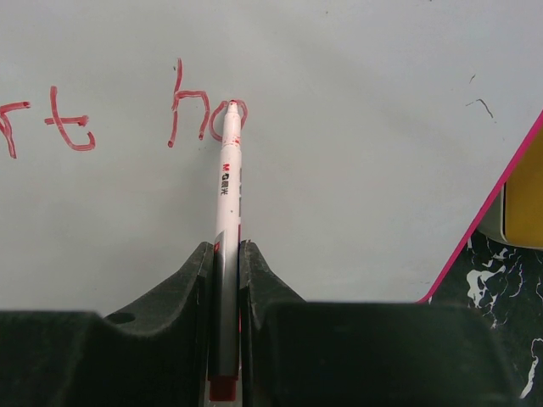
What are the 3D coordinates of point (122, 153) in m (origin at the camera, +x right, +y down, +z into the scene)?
(-0.077, -0.026, 0.186)

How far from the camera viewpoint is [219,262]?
0.437ft

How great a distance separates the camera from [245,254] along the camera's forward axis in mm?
127

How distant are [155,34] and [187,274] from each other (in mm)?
106

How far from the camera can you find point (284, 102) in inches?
7.26

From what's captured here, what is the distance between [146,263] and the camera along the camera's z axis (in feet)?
0.797

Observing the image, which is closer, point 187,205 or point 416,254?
point 187,205

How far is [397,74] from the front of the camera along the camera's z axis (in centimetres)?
18.7

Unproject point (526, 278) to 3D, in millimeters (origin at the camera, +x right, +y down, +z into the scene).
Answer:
(281, 83, 422)

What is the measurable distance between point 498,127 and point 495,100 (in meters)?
0.021

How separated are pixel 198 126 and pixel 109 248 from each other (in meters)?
0.104

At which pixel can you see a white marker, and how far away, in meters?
(229, 182), 0.155 meters

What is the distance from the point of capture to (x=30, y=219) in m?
0.201

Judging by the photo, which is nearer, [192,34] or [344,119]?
[192,34]

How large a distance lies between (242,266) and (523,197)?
0.280 meters

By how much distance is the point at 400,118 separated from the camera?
0.674 ft

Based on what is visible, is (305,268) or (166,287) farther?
(305,268)

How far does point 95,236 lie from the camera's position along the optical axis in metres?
0.219
